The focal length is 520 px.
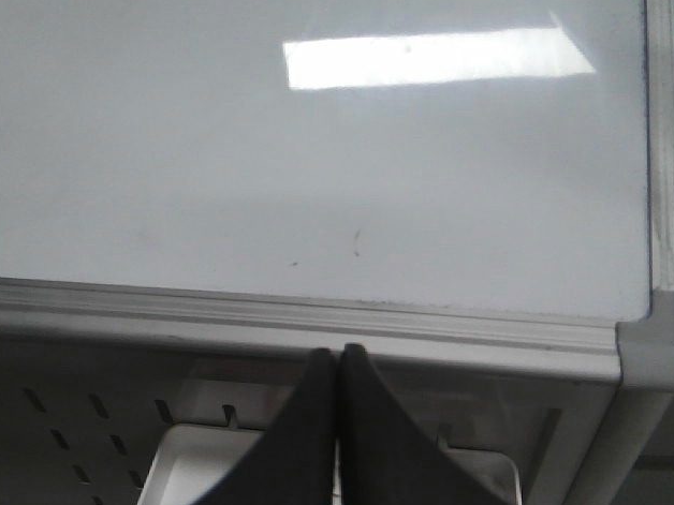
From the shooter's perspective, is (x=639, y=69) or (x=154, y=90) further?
(x=154, y=90)

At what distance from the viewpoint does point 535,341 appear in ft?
0.561

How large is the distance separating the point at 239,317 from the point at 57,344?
0.067m

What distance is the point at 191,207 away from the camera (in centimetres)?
19.5

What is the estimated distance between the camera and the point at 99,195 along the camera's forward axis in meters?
0.199

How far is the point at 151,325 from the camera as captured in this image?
0.185 metres

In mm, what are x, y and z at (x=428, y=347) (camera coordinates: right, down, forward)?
(30, 31, 173)

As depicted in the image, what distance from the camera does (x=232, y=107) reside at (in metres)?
0.199

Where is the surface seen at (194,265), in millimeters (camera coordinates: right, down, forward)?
(-52, 5, 191)

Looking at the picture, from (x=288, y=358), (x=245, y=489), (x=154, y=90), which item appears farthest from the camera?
(x=154, y=90)

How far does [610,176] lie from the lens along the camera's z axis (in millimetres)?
179

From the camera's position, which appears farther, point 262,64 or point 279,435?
point 262,64

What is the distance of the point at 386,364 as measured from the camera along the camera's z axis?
0.577ft

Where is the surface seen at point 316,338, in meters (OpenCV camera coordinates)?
(-0.007, 0.029, 0.179)

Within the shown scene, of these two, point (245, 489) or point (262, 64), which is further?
point (262, 64)

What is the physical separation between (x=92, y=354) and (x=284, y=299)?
73mm

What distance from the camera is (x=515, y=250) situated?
0.180m

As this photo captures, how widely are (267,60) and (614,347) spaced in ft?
0.515

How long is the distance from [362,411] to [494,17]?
0.162m

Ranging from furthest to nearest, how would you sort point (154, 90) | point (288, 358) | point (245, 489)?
point (154, 90) > point (288, 358) > point (245, 489)

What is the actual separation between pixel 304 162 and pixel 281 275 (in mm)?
42

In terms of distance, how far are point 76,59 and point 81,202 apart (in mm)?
57

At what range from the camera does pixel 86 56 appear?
0.679 feet
